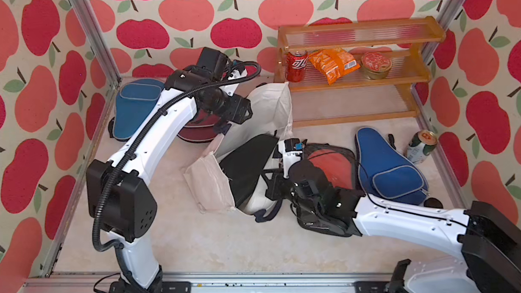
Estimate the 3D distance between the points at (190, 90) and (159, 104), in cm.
6.2
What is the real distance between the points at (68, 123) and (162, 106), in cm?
54.9
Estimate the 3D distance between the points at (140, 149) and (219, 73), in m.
0.257
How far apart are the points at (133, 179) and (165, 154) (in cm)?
9.3
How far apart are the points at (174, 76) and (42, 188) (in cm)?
54.2
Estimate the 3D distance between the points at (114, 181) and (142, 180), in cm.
3.9
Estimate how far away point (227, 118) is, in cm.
74.7
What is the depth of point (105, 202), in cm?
43.5
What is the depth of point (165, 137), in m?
0.529
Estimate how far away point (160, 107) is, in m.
0.556
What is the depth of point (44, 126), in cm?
84.6
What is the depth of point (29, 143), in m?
0.790
